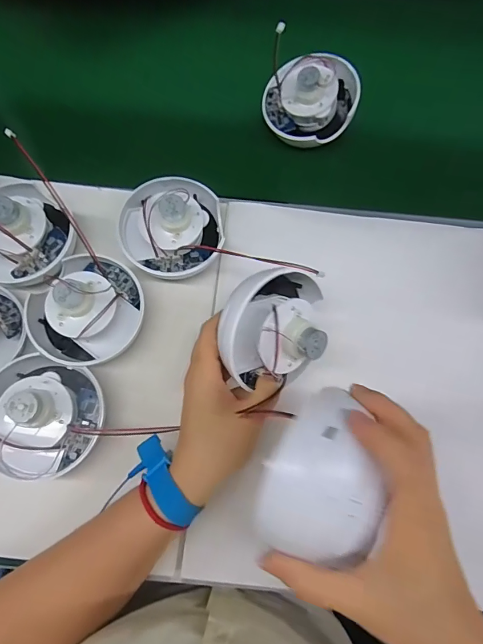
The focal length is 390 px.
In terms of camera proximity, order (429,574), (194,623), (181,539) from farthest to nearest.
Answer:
(181,539)
(194,623)
(429,574)

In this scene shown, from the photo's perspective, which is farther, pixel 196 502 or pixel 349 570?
pixel 196 502

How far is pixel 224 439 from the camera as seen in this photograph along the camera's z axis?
0.29 m

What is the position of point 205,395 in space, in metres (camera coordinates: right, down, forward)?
(-0.027, 0.056, 0.302)

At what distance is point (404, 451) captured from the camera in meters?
0.23

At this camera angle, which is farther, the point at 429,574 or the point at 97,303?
the point at 97,303

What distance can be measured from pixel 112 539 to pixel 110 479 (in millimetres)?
84

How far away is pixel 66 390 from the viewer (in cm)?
34.6

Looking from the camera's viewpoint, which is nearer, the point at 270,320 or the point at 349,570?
the point at 349,570

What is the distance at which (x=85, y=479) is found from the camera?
0.38 metres

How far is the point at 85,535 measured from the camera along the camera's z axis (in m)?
0.31

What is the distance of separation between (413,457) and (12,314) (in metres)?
0.37

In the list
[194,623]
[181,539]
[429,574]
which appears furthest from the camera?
[181,539]

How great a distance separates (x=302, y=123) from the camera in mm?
462

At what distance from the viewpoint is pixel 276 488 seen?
0.23 m

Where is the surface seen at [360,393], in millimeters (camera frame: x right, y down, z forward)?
(78, 47, 260)

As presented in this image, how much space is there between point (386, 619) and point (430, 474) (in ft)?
0.27

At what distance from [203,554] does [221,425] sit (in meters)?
0.14

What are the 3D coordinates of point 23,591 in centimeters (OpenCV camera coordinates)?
(-16.0, 19.8, 29.0)

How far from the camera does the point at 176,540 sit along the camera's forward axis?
35.6 cm

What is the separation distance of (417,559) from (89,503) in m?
0.29

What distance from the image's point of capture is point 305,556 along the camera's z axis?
22.9 centimetres

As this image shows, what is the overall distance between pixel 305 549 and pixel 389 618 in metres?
0.06
